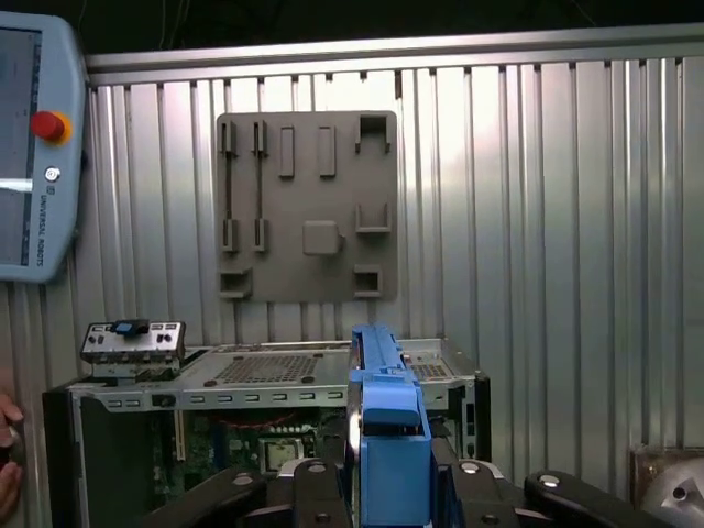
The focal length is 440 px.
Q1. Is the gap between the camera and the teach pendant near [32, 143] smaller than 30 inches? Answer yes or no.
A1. yes

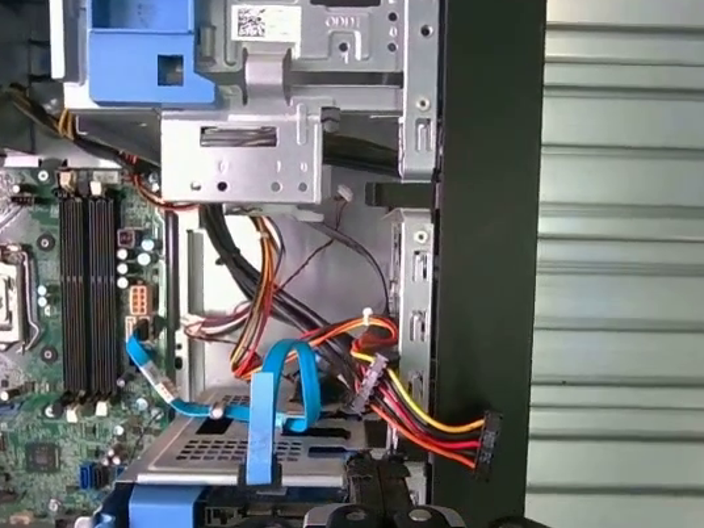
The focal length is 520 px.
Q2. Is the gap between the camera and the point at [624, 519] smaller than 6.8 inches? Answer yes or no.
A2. no

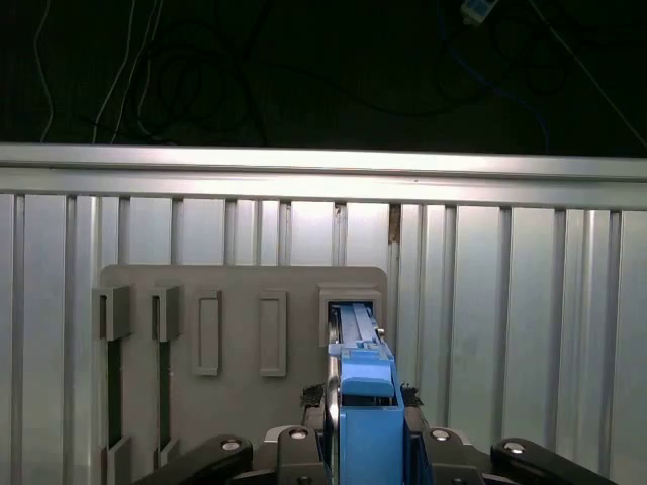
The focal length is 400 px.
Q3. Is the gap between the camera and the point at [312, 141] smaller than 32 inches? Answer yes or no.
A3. no

